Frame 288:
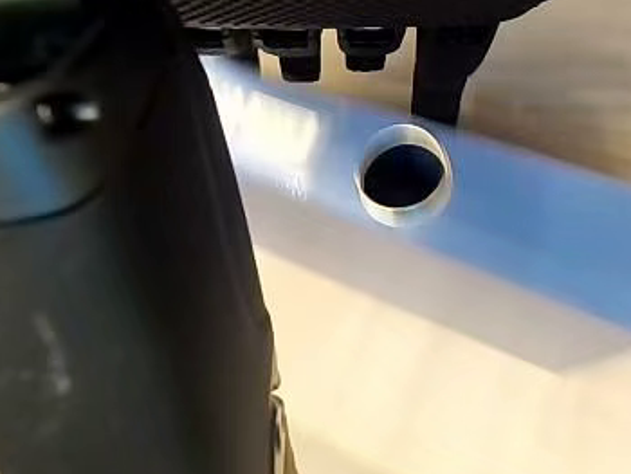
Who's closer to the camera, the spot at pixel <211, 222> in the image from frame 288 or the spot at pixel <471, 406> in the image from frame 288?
The spot at pixel <211, 222> in the image from frame 288.
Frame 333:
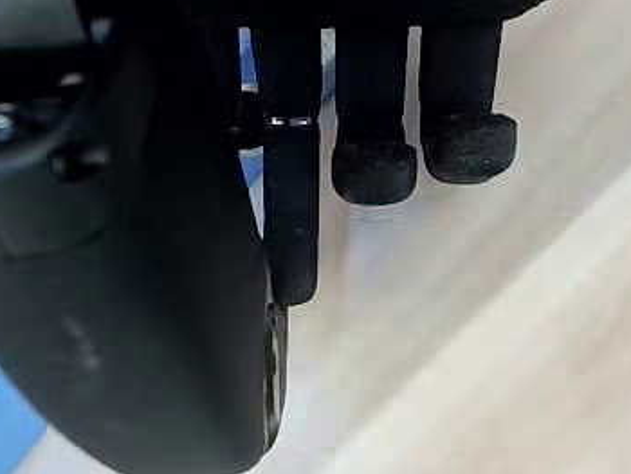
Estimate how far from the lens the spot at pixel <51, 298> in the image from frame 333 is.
Around 0.055 m.
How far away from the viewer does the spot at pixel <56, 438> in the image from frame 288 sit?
Around 0.066 m.
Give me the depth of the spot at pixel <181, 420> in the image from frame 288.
Around 0.068 m.
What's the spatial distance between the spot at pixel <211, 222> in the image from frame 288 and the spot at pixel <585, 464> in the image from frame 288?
Around 0.297 m.
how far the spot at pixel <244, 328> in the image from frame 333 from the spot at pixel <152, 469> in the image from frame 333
Around 0.027 m.
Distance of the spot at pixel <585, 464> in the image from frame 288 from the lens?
Around 0.291 m.
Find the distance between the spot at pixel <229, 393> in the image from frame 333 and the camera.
Around 0.078 m.
